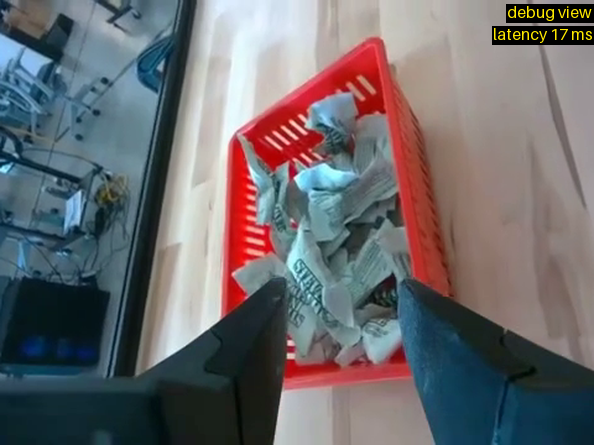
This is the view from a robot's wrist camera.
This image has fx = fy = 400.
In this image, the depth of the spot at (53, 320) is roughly 2.283 m.
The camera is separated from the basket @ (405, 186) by 0.152 m.
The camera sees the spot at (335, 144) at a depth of 0.222 m.
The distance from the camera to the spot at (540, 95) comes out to 0.182 m.
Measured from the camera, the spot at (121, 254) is 2.552 m away.
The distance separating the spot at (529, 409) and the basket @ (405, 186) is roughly 0.108 m.
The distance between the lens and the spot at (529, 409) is 0.052 m.
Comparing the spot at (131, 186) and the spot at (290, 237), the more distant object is the spot at (131, 186).
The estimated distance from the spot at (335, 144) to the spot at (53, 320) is 2.561 m.
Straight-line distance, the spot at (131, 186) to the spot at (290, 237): 2.786 m.
